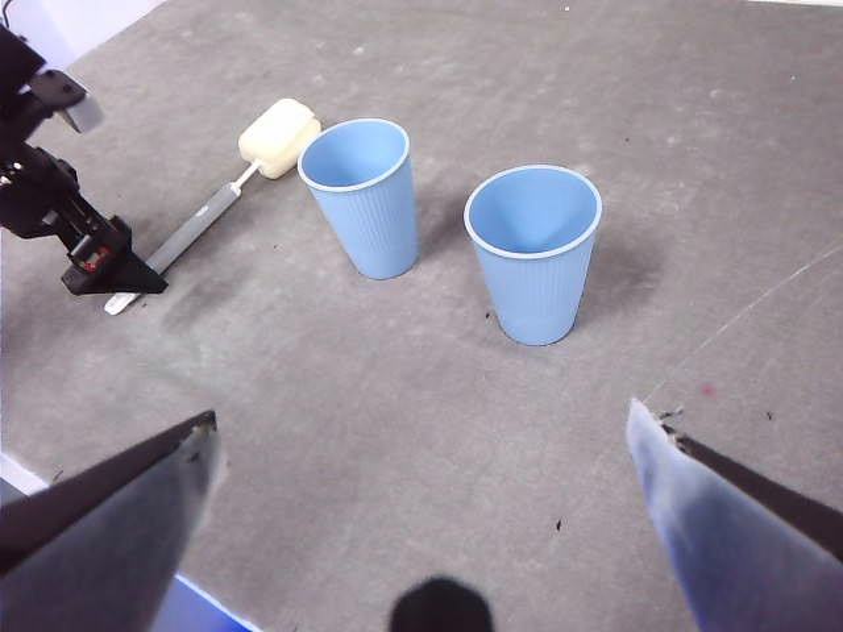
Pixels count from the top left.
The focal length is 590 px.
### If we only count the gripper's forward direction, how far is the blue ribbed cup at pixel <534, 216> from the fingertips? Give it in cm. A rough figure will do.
29 cm.

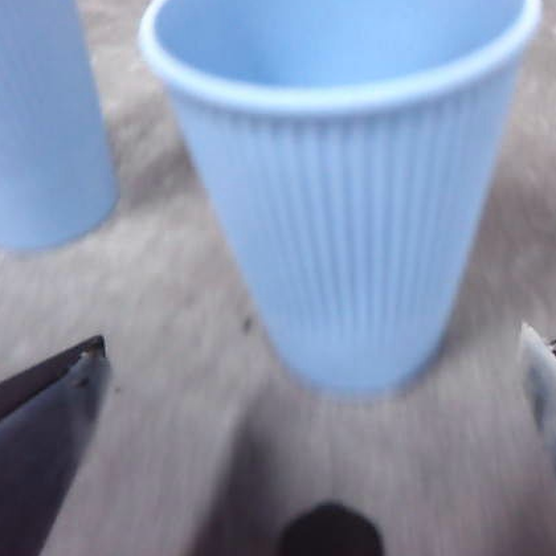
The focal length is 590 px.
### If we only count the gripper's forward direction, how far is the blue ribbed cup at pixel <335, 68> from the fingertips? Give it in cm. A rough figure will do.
7 cm.

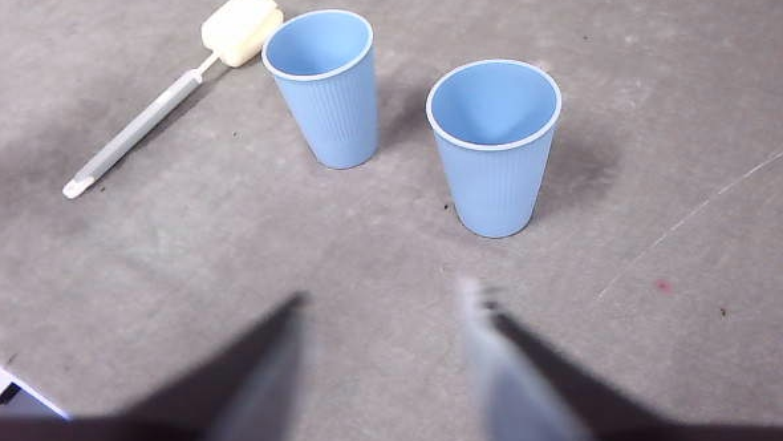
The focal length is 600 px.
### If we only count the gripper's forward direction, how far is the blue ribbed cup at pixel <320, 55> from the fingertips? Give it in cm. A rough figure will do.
37 cm.

